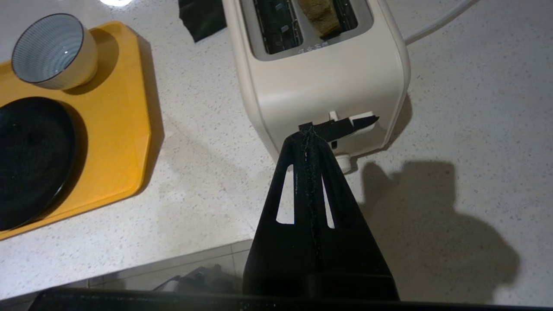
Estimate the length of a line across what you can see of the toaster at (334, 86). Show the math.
Real size ≈ 12.2 cm
Edge pixels: (240, 86), (408, 86)
Size in the image = 408 - 240 = 168 px
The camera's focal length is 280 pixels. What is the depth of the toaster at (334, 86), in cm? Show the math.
Depth = focal length * real size / size in the image = 280 * 12.2 / 168 = 20.3 cm
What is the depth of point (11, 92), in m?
0.470
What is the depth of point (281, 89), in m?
0.200
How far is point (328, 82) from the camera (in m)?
0.197
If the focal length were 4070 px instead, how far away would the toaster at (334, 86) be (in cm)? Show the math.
Depth = focal length * real size / size in the image = 4070 * 12.2 / 168 = 295.6 cm
